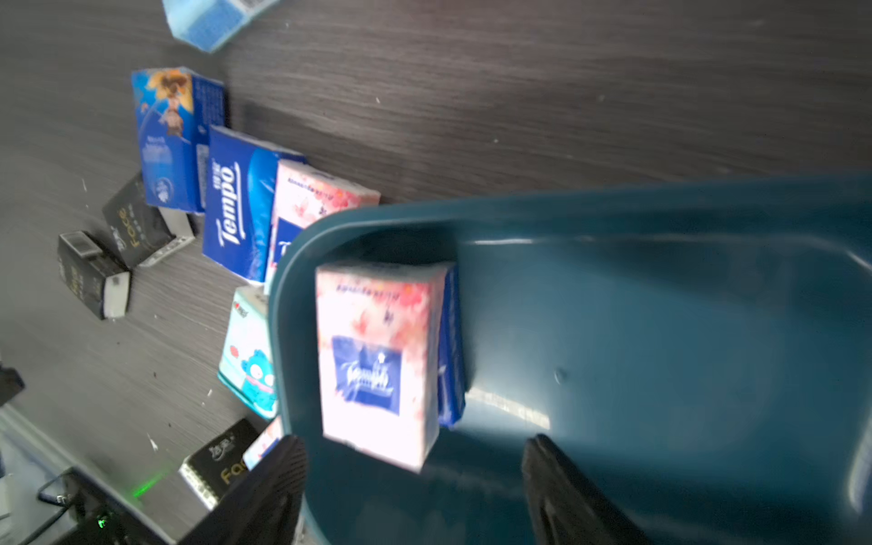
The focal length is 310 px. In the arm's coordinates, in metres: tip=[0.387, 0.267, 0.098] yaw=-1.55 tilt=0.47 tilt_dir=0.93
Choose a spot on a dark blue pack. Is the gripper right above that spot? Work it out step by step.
Dark blue pack: pixel (450, 353)
Where the gripper would land: (480, 346)
Error right in the image ≈ -0.009 m
Error up in the image ≈ 0.005 m (measured in the arm's xy plane; from this camera angle, the point appears below the landing spot)
Image right, in the arm's axes = (cos(yaw), sin(yaw)) = (cos(-1.55), sin(-1.55)) = (0.021, -1.000)
Image up, in the arm's axes = (-sin(yaw), cos(yaw)) = (1.000, 0.021)
Move = error right × image right + error up × image up = -0.009 × (0.021, -1.000) + 0.005 × (1.000, 0.021) = (0.005, 0.009) m
Target = tip + move = (0.387, 0.267) + (0.005, 0.009) = (0.392, 0.276) m
Length of the move = √(0.005² + 0.009²) = 0.010 m
Lined up (within 0.02 m)? 0.010 < 0.02, so yes
